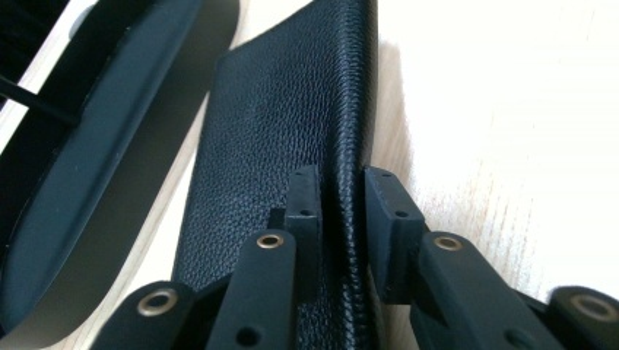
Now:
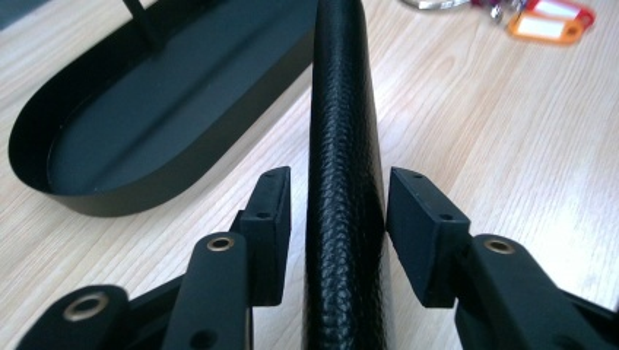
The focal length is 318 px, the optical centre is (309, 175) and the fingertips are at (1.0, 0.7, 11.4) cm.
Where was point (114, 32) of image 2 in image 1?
[17, 129]
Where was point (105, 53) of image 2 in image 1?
[29, 150]
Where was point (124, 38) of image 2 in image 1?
[36, 130]
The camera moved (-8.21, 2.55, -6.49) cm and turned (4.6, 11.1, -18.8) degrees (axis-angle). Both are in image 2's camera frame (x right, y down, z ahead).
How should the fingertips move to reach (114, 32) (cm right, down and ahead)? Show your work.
Match in image 1: (17, 129)
Lens distortion: small
Without the rotation = (17, 129) rotated by (-4.6, -11.1, 18.8) degrees = (-76, 26)
Disparity in x = -76 − 114 = -190 px
Pixels from centre = -76 − 309 = -385 px
Depth = (focal length × move right − pixels from centre × move ahead) ÷ disparity = (318 × (-8.21) − (-385) × (-6.49)) ÷ (-190) = (-2610.78 − 2498.65) ÷ (-190) = -5109.43 ÷ (-190) = 26.9 cm
Right of the camera ≈ -16.7 cm
Down from the camera ≈ -12.2 cm
From the fingertips = (right, down, depth) − fingertips = (-16.7, -12.2, 26.9) − (1.0, 0.7, 11.4) = (-17.7, -12.9, 15.5) cm
Between the fingers? no
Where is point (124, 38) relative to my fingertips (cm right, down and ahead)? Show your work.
Match in image 1: (36, 130)
Lens distortion: small
Without the rotation = (36, 130) rotated by (-4.6, -11.1, 18.8) degrees = (-51, 36)
Disparity in x = -51 − 124 = -175 px
Pixels from centre = -51 − 309 = -360 px
Depth = (focal length × move right − pixels from centre × move ahead) ÷ disparity = (318 × (-8.21) − (-360) × (-6.49)) ÷ (-175) = (-2610.78 − 2336.4) ÷ (-175) = -4947.18 ÷ (-175) = 28.3 cm
Right of the camera ≈ -16.6 cm
Down from the camera ≈ -12.3 cm
From the fingertips = (right, down, depth) − fingertips = (-16.6, -12.3, 28.3) − (1.0, 0.7, 11.4) = (-17.6, -13.0, 16.9) cm
Between the fingers? no
